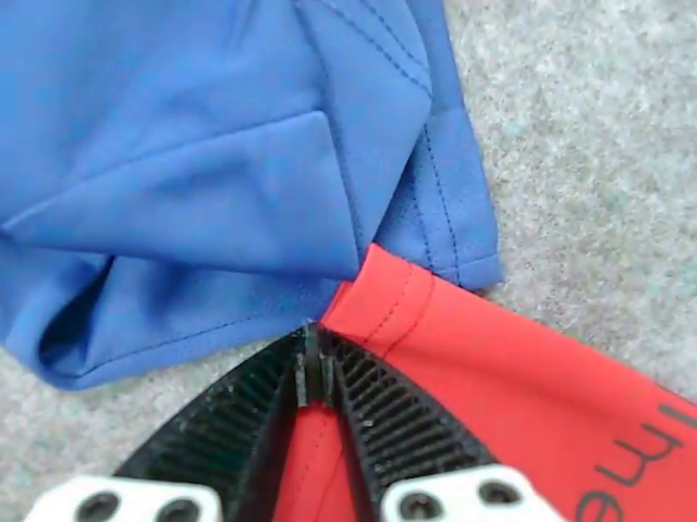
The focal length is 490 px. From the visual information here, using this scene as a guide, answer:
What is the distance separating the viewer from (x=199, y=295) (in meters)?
0.12

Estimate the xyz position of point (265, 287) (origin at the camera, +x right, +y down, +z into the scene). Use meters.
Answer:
(-0.018, 0.008, 0.122)

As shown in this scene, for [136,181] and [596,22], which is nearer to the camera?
[136,181]

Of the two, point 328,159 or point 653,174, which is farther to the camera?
point 653,174

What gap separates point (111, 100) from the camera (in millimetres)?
95

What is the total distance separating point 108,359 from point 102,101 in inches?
2.28

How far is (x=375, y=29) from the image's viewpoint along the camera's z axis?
0.11 metres

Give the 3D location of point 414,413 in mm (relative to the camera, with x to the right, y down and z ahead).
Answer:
(14, 29, 91)

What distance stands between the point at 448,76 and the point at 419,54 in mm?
20

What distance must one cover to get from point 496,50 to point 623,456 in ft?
0.35

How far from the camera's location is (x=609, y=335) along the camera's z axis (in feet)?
0.44

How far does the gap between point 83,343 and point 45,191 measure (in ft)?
0.13

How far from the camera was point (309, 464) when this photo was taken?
112mm

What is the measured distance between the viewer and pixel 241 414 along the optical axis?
0.09 metres

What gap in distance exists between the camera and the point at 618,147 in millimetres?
138

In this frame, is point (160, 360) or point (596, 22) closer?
point (160, 360)

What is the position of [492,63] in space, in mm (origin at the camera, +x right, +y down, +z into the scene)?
(43, -53, 137)

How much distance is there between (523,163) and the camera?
0.14 metres

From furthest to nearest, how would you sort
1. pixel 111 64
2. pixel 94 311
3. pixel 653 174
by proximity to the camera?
pixel 653 174 > pixel 94 311 > pixel 111 64

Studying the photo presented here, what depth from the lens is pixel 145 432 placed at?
0.12 metres

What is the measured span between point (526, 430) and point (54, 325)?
11.1 centimetres

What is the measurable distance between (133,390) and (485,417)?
8.5 centimetres

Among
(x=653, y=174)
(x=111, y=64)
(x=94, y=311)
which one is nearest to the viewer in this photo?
(x=111, y=64)
